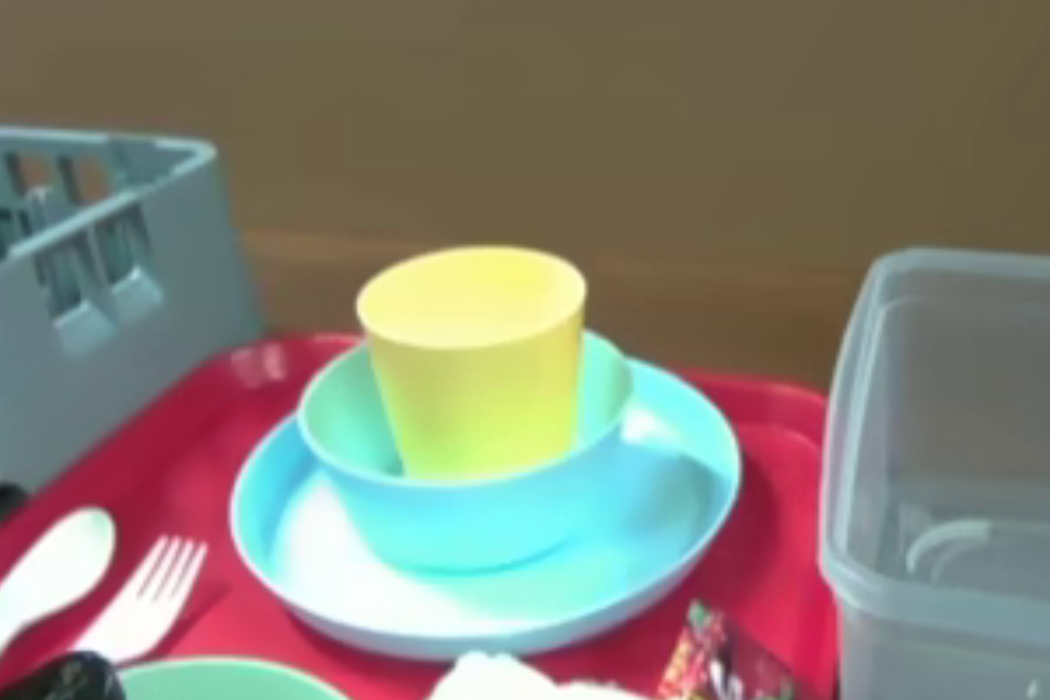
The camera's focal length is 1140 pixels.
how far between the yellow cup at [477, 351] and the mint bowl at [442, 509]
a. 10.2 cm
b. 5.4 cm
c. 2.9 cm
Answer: b
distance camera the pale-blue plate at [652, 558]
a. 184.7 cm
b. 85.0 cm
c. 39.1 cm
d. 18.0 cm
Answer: c
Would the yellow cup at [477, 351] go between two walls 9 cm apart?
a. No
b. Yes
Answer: b
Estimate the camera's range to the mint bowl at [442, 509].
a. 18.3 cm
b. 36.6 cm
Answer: b
